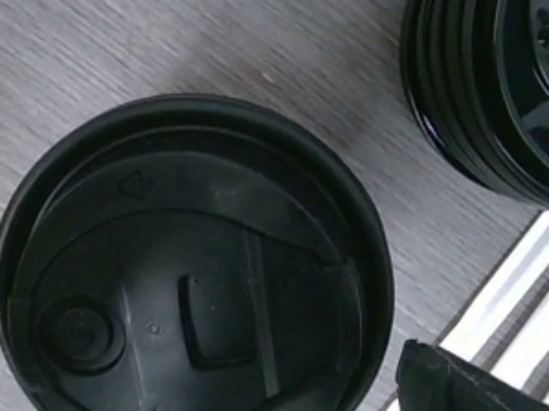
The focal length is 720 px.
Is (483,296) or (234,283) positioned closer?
(234,283)

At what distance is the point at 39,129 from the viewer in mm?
238

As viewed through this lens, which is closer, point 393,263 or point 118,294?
point 118,294

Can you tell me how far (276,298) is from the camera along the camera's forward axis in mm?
141

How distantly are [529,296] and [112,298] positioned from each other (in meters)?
0.16

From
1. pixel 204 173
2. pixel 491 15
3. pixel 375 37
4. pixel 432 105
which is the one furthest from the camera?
pixel 375 37

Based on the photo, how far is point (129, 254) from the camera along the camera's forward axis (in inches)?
5.53

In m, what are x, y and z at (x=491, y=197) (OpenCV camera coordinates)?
(0.071, -0.002, 0.244)

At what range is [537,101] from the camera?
7.12 inches

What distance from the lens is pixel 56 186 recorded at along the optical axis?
0.474ft

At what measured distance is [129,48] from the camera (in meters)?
0.23

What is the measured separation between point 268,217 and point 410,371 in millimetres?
48

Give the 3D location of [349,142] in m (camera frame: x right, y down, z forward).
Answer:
(0.024, -0.020, 0.240)

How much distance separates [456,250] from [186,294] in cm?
13.0

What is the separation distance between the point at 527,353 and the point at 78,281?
169 mm

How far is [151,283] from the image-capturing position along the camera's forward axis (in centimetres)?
14.2

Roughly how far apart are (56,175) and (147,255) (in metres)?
0.03

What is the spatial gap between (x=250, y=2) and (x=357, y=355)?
0.428 ft

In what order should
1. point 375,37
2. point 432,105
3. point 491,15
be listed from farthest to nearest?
point 375,37
point 432,105
point 491,15

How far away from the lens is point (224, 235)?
5.49 inches

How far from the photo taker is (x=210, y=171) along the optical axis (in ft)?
0.45

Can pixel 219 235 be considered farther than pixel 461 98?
No

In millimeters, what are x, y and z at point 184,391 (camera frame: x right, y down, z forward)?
(-19, 39, 146)
